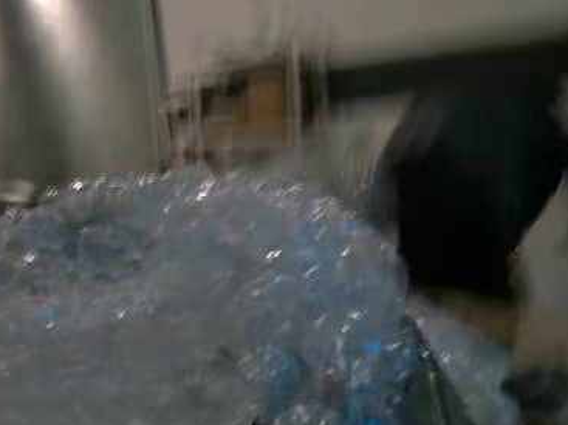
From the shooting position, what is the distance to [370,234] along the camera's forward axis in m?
0.091

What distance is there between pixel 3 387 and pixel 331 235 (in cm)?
7.7

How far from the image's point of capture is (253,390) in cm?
7.9

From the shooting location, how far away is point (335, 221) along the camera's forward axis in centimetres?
9.3

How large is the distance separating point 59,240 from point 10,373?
2.9 centimetres

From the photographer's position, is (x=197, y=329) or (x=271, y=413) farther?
(x=197, y=329)

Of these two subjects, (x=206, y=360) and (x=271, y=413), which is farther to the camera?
(x=206, y=360)

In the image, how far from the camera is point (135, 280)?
0.112 m

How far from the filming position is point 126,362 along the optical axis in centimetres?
11.1

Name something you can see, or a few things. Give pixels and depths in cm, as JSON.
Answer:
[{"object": "bubble wrap", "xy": [79, 360], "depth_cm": 11.7}]

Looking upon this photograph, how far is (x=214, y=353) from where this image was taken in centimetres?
10.3

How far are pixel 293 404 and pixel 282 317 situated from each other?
11 mm

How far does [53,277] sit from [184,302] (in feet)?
0.109

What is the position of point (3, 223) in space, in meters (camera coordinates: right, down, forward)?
(-0.056, 0.002, 0.128)

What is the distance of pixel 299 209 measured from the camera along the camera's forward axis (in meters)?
0.098

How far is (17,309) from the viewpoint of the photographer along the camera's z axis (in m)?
0.125

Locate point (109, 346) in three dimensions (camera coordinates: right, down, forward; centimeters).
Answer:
(-3.1, 2.4, 11.4)
